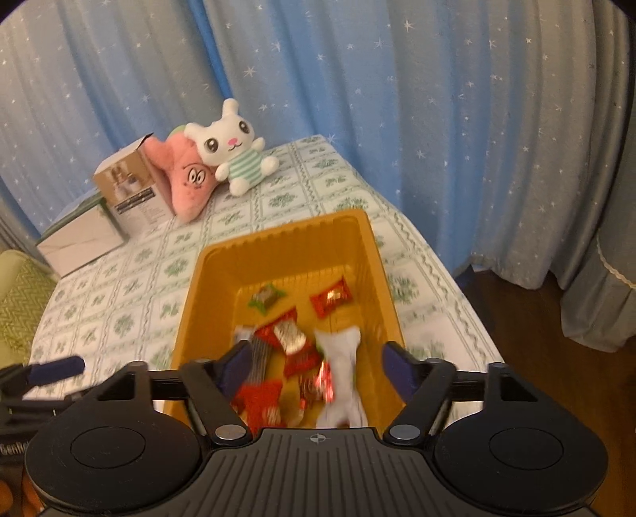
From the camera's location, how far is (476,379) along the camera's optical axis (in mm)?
79

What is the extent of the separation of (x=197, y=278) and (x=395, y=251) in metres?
0.250

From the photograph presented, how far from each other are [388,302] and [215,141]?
457 millimetres

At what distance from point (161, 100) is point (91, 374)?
73.6 cm

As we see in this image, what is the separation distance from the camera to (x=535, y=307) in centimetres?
101.7

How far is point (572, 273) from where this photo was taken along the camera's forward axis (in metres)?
0.901

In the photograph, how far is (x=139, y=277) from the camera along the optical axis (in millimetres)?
486

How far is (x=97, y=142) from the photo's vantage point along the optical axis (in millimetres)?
720

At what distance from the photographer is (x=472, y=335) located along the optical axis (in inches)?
10.66

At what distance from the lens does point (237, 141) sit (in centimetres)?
52.1

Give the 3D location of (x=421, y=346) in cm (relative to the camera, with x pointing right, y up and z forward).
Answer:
(10.5, -7.1, 28.0)

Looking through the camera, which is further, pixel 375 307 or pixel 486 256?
pixel 486 256

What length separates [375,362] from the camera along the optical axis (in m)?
0.267

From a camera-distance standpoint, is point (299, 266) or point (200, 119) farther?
point (200, 119)

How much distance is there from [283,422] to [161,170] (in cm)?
57.7

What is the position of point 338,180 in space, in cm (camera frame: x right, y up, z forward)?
(3.9, 17.1, 51.8)

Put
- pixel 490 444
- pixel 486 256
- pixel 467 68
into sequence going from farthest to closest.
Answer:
pixel 486 256, pixel 467 68, pixel 490 444

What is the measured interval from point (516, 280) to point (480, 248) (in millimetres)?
232

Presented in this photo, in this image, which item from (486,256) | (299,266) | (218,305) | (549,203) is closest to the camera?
(218,305)

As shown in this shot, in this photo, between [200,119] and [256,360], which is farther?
[200,119]

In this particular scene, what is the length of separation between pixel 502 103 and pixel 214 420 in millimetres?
978

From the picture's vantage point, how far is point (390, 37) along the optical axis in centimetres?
55.0

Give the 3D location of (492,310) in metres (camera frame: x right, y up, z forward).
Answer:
(0.727, -0.145, 1.074)
